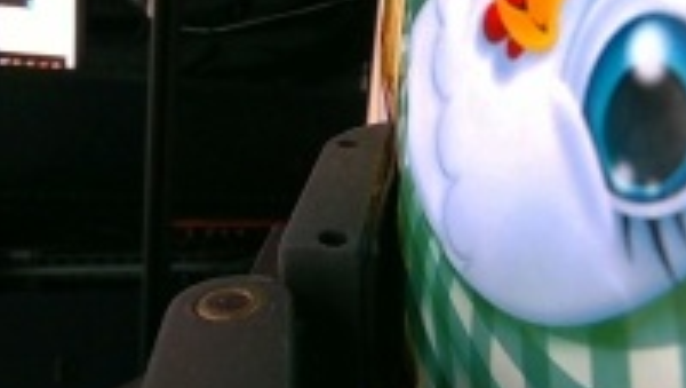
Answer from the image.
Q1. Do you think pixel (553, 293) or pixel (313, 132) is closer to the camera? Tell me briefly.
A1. From the camera's viewpoint, the closer of pixel (553, 293) and pixel (313, 132) is pixel (553, 293).

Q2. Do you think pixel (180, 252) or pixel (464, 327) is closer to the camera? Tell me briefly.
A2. From the camera's viewpoint, the closer of pixel (180, 252) and pixel (464, 327) is pixel (464, 327).

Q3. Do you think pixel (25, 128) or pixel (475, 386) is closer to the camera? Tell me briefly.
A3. From the camera's viewpoint, the closer of pixel (25, 128) and pixel (475, 386) is pixel (475, 386).

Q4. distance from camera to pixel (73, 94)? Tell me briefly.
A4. The depth of pixel (73, 94) is 1.59 meters.

